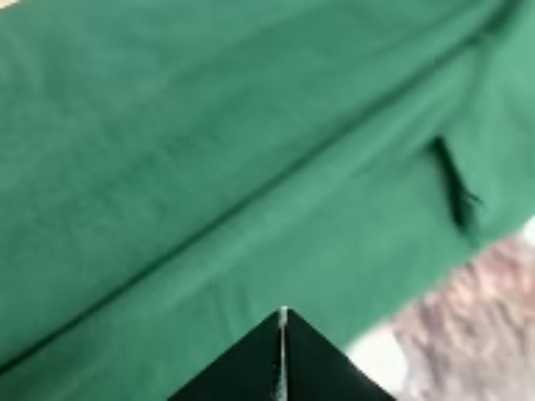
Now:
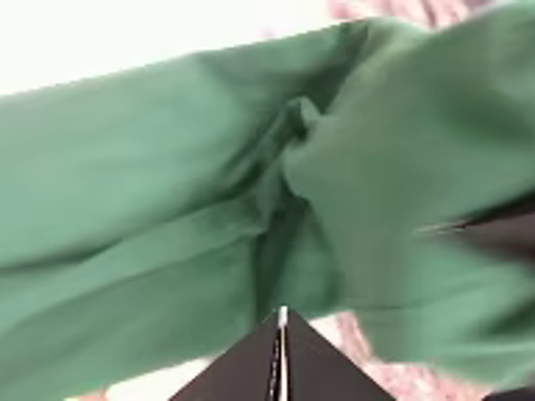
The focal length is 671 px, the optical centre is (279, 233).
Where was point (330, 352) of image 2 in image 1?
on the gripper
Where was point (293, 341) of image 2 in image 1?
on the gripper
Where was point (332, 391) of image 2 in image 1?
on the gripper
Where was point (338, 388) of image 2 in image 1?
on the gripper
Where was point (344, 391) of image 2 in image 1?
on the gripper
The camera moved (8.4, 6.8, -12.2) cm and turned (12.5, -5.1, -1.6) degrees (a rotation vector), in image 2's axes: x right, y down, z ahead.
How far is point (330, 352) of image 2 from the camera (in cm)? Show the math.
Same point in image 1: it moves with the camera, so can't triangulate
Depth by eye: about 14.1 cm
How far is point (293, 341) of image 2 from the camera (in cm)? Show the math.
Same point in image 1: it moves with the camera, so can't triangulate
Depth by eye: about 14.8 cm
